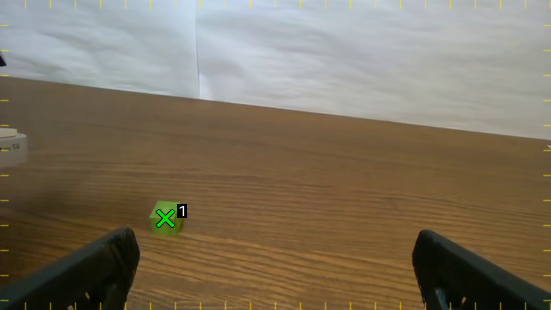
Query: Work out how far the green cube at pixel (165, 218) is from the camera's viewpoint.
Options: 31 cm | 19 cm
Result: 31 cm
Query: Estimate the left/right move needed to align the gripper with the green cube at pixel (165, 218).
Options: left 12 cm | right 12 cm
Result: left 12 cm
